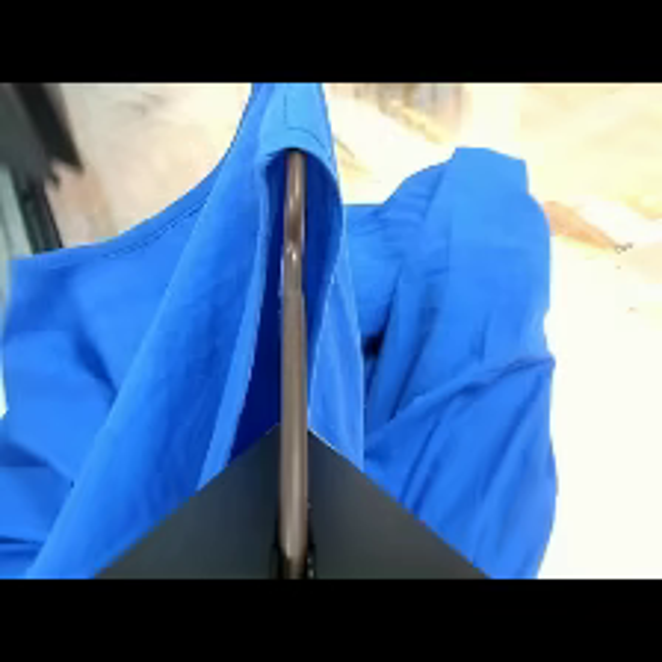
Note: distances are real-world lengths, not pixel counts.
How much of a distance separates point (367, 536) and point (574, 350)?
16.10 inches

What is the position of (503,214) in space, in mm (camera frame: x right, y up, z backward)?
(151, 107, -473)

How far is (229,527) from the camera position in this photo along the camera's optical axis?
0.116 metres

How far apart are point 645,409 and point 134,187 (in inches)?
21.64

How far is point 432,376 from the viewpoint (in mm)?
449

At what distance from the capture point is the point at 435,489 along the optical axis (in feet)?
1.362

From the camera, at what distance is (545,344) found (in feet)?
1.514

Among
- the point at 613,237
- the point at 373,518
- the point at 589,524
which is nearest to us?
the point at 373,518

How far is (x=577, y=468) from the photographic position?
41.0cm

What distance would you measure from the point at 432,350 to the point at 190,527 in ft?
1.171

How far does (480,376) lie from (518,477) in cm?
6.9

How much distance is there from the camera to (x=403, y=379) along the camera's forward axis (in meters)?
0.465

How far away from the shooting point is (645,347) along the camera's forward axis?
45.6cm

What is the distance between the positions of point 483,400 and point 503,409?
1.4cm

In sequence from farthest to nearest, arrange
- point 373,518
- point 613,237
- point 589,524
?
point 613,237 → point 589,524 → point 373,518

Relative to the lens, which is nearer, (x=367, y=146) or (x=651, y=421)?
(x=651, y=421)

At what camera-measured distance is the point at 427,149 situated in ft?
2.182

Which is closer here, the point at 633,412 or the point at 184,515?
the point at 184,515

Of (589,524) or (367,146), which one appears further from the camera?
(367,146)

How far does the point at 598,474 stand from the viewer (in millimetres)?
403

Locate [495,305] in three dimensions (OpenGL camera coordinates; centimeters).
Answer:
(13.9, 4.2, -45.5)

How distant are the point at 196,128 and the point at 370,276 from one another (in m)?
0.403

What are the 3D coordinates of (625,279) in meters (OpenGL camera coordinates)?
(0.248, 0.065, -0.500)
